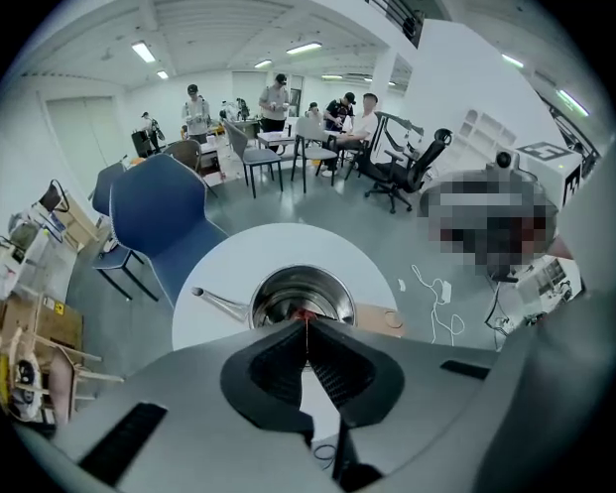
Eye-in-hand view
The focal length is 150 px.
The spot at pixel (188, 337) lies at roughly 0.25 meters from the camera.
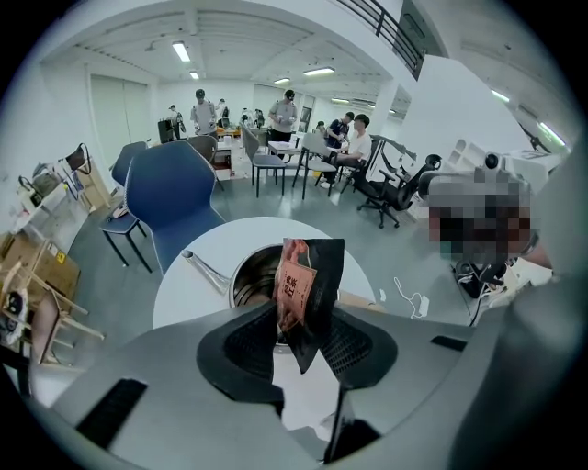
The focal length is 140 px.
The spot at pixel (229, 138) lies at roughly 1.68 meters from the camera.
